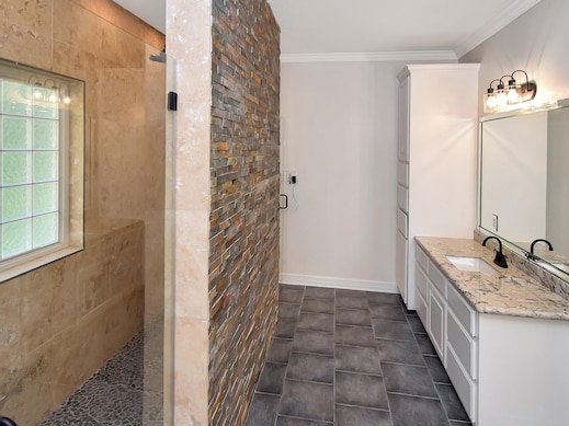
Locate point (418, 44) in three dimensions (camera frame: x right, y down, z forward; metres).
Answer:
(1.35, -1.71, 3.98)

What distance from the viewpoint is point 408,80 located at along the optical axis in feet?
12.3

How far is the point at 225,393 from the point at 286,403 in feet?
2.51

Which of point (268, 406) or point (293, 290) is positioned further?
point (293, 290)

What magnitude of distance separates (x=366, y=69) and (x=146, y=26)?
2.40 m

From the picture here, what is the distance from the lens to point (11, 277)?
1380 millimetres

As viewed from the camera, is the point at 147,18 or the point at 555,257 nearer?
the point at 555,257

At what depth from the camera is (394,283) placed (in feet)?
14.8

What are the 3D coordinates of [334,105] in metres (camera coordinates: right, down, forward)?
(0.58, -1.24, 4.49)

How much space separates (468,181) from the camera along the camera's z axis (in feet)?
12.2

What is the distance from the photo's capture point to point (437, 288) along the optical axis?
3.01 meters

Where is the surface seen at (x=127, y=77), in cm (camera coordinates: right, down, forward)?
(-63, -55, 155)

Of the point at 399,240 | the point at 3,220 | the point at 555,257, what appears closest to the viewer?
the point at 3,220

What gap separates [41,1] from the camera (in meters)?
1.54

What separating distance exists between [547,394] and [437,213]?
1.92 m

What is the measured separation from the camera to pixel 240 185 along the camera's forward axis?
2051mm

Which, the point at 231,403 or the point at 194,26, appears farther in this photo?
the point at 231,403

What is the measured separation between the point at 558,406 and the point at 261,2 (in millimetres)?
2923

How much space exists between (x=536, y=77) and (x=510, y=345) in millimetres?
1796

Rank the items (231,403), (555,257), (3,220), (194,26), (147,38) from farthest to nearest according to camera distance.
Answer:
(147,38)
(555,257)
(231,403)
(194,26)
(3,220)

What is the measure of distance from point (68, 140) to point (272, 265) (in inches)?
78.3

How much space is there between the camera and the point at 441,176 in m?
3.74

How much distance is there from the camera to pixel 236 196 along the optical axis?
1969mm
